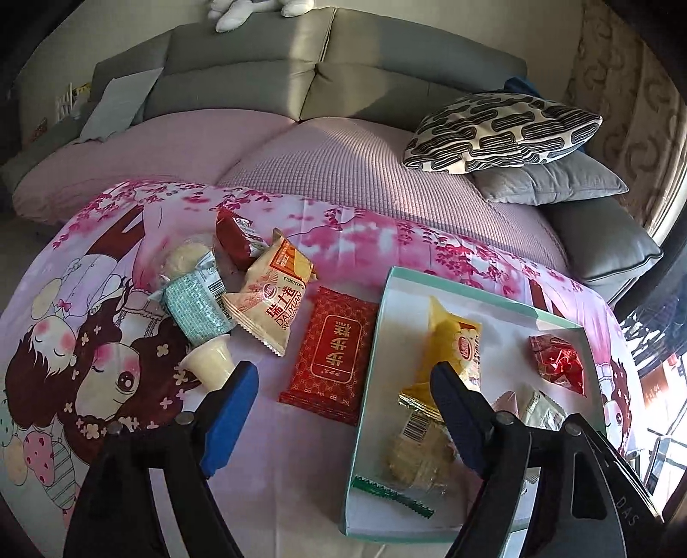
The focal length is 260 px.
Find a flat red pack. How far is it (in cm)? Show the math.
Pixel: (330, 354)
Opposite edges: (302, 345), (366, 365)
Span in the image = sqrt((366 - 302)**2 + (365 - 345)**2) = 67 px
Actual span ~ 5.3 cm
Depth = focal length * actual span / span in the image = 260 * 5.3 / 67 = 20.6 cm
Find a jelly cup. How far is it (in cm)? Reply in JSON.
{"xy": [211, 360], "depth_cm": 16.5}
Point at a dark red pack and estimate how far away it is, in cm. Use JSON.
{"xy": [236, 238], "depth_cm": 23.5}
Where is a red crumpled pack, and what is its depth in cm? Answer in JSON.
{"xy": [556, 358], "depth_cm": 19.3}
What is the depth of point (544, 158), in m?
0.342
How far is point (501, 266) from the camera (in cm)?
32.1
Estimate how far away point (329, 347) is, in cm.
20.7
